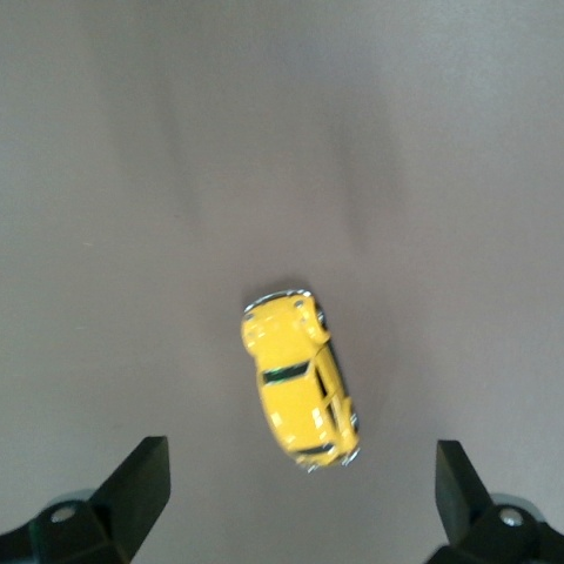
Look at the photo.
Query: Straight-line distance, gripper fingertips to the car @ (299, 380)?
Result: 8.6 centimetres, roughly.
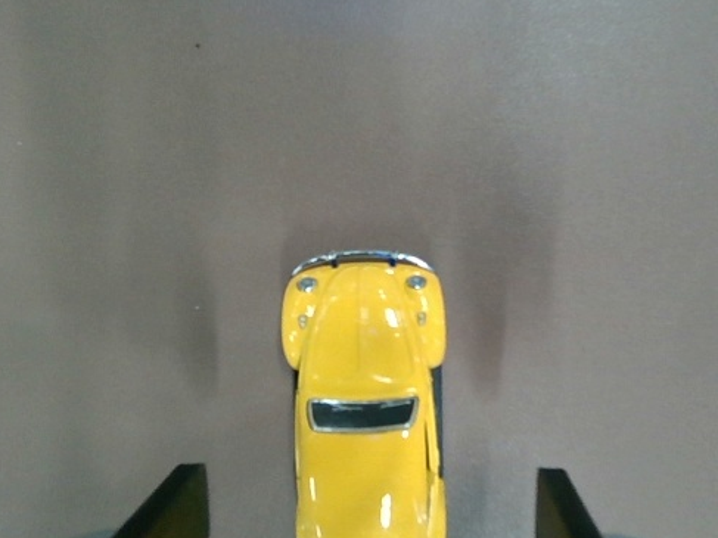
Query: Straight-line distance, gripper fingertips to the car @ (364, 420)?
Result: 2.4 centimetres, roughly.
